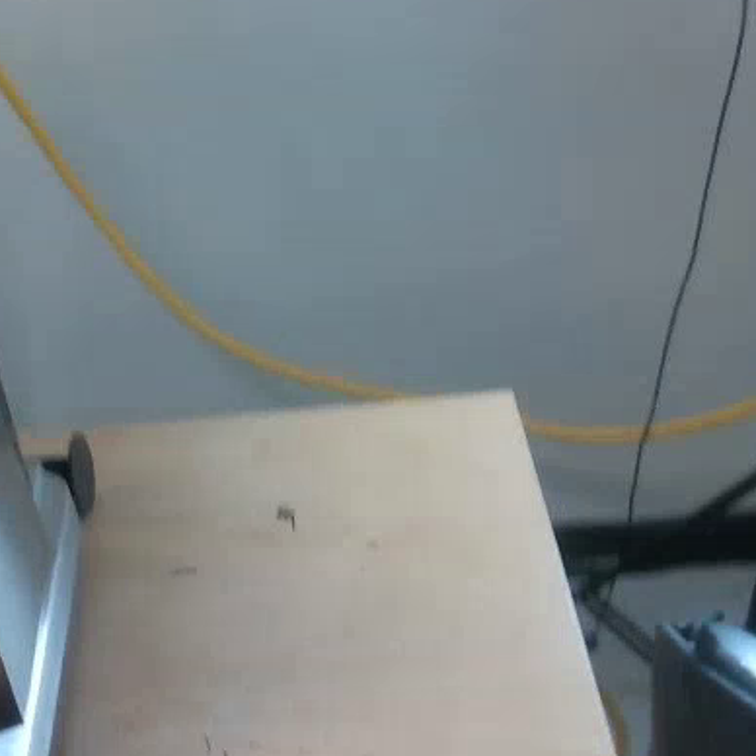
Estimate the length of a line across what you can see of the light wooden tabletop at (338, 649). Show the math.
Actual span ≈ 27.7 cm
Edge pixels: (73, 649), (583, 649)
Span in pixels = 583 - 73 = 510 px
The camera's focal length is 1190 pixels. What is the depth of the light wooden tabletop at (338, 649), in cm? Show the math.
Depth = focal length × actual span / span in pixels = 1190 × 27.7 / 510 = 64.6 cm
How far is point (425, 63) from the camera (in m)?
1.08
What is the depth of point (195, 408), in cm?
133.6
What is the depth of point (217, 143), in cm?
112.6
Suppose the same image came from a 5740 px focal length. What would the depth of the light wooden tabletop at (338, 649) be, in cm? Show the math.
Depth = focal length × actual span / span in pixels = 5740 × 27.7 / 510 = 311.8 cm
